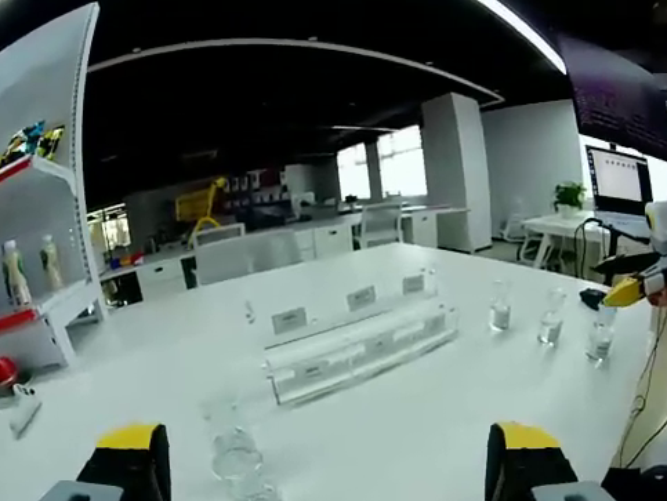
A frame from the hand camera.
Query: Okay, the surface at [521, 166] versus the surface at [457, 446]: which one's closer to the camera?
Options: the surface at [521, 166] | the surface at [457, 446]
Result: the surface at [457, 446]
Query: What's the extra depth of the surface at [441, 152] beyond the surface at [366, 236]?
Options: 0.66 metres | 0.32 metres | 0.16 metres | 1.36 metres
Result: 1.36 metres
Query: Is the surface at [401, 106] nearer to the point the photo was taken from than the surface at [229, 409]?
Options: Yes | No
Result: No
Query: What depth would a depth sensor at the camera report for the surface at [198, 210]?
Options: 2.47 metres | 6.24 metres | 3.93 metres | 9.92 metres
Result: 2.47 metres
